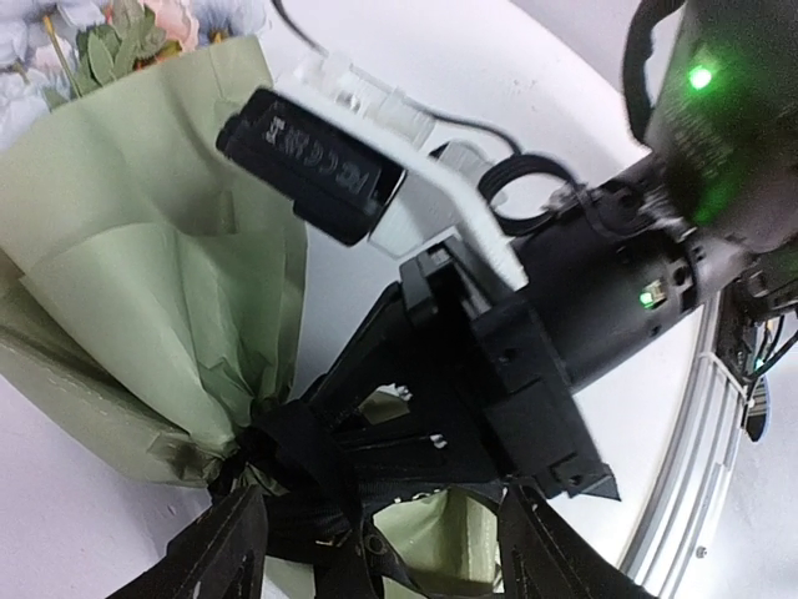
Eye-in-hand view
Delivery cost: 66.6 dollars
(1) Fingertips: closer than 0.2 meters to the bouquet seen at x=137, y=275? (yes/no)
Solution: Yes.
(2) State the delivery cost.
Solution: 66.6 dollars
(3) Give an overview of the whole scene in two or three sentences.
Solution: A bouquet in pale green wrapping, tied with black ribbon, lies on a white surface. A black robot arm with green lights and a camera on a white bracket has its gripper at the tied part of the bouquet. The dark fingers of another gripper show at the bottom edge of the photo.
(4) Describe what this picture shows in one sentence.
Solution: A black robot arm with a small camera mounted on it reaches its gripper to a bouquet wrapped in green paper on a white table.
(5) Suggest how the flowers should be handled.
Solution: Gently, by the wrapped stems
